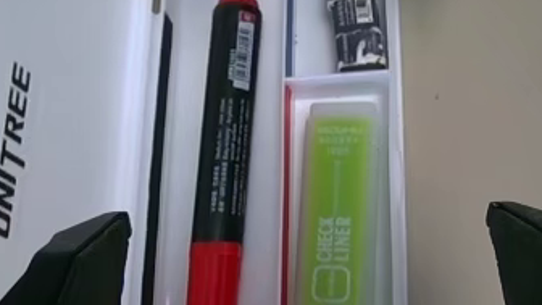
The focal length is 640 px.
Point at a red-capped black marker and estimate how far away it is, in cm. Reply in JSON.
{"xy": [221, 189], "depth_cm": 21.4}
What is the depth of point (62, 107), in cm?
20.7
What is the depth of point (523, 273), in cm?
10.5
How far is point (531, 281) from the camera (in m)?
0.102
